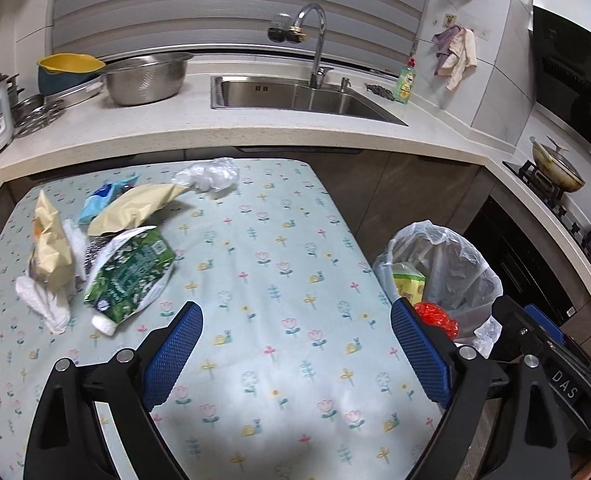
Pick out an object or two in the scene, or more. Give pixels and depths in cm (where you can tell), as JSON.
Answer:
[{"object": "blue packet", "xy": [102, 197], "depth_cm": 28.5}, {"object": "red wrapper", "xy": [436, 319]}, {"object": "clear bag", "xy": [455, 258]}, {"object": "counter", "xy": [169, 134], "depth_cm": 40.5}, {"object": "sink", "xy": [294, 97], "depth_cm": 88.2}, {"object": "green pouch", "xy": [128, 275], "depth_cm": 23.1}]

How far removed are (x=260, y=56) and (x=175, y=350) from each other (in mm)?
1062

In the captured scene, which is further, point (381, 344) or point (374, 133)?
point (374, 133)

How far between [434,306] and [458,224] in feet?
2.545

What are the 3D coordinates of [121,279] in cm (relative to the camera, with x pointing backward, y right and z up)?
(-22.1, -18.3, -4.4)

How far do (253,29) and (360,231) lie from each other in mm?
880

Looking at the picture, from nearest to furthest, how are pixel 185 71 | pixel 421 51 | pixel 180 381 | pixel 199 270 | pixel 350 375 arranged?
pixel 180 381, pixel 350 375, pixel 199 270, pixel 185 71, pixel 421 51

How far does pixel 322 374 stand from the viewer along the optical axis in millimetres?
230

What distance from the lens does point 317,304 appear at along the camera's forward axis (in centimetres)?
28.8

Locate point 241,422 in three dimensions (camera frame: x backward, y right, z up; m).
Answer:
(-0.185, -0.048, -0.166)

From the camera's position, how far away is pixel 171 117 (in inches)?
17.55

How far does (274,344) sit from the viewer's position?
246 mm

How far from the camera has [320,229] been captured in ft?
1.235

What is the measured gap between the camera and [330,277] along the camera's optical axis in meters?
0.318

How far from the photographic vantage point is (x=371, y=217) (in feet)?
2.603

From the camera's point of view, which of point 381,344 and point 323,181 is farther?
point 323,181

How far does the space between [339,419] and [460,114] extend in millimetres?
1142

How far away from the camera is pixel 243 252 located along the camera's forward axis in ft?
1.061
